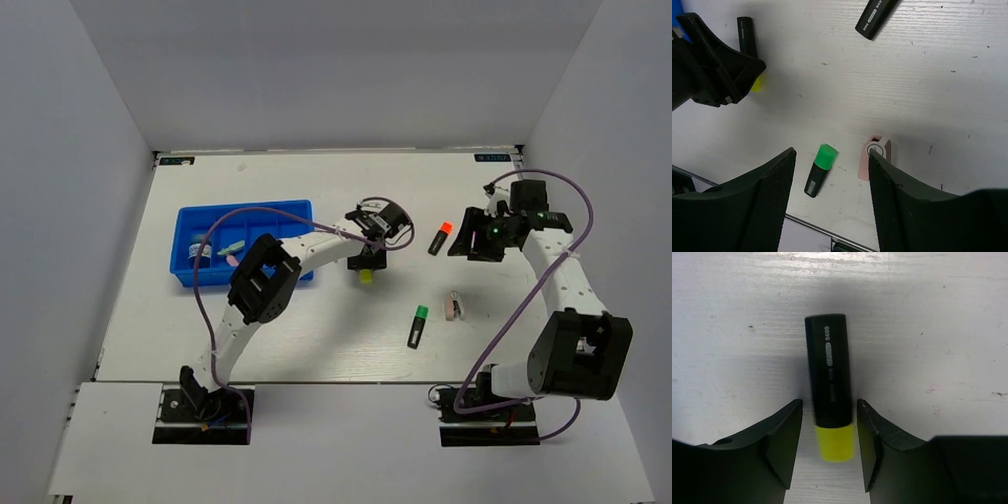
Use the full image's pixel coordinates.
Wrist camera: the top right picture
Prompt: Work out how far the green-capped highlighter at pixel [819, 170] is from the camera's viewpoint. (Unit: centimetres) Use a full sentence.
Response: Seen from the camera, the green-capped highlighter at pixel [819, 170] lies at a depth of 31.6 cm.

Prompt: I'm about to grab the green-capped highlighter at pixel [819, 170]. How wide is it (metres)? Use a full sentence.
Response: In reality, the green-capped highlighter at pixel [819, 170] is 0.027 m wide.

